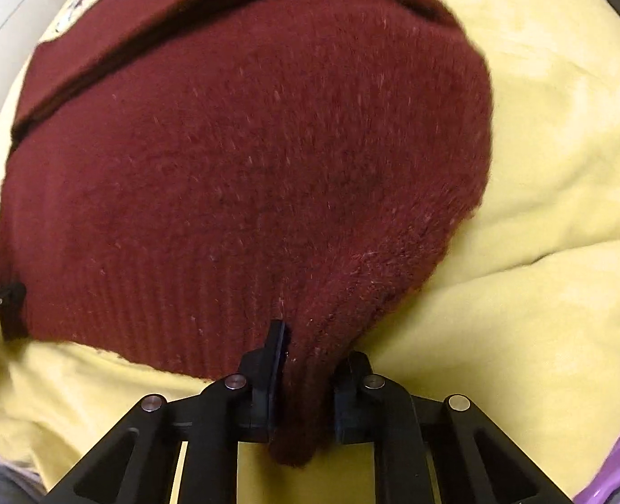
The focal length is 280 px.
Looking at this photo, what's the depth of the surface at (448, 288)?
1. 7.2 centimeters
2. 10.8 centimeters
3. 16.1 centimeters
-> 2
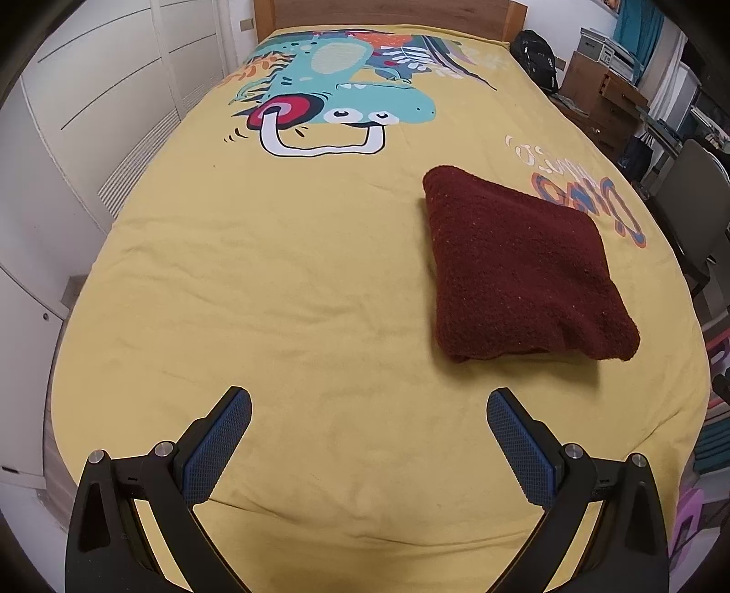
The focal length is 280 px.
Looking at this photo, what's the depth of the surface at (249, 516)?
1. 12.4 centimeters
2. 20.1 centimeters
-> 2
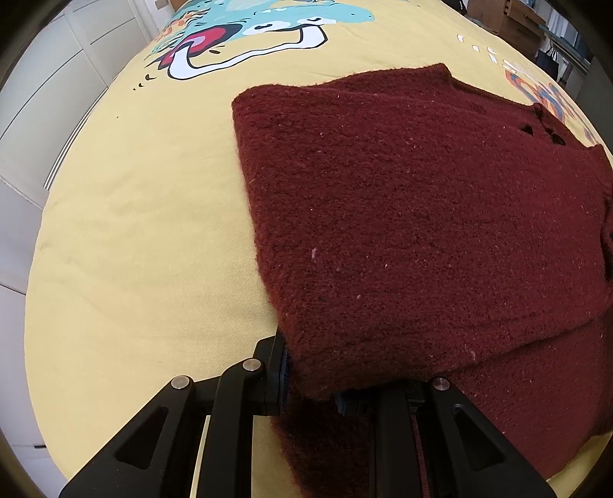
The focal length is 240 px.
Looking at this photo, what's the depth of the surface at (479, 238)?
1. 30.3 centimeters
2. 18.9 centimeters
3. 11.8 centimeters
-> 3
